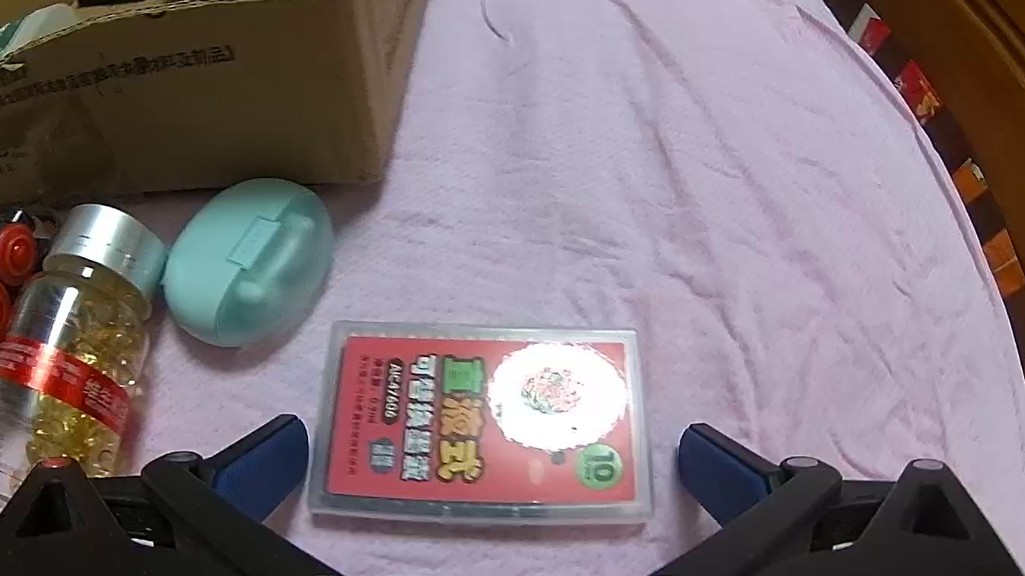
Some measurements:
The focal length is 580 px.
Q: To get the red label over to the box at (206, 86), would it have to go right or left in the image?
A: left
Q: To reach the red label, does the teal oval case at (248, 260) need to go left or right, judging by the image?
A: right
Q: When the silver cap at (108, 248) is moved to the red label, does it go right or left in the photo?
A: right
Q: in the photo, does the teal oval case at (248, 260) have to go down or up to get to the red label?
A: down
Q: Image-space vertical direction of the silver cap at (108, 248) relative to the box at (206, 86): up or down?
A: down
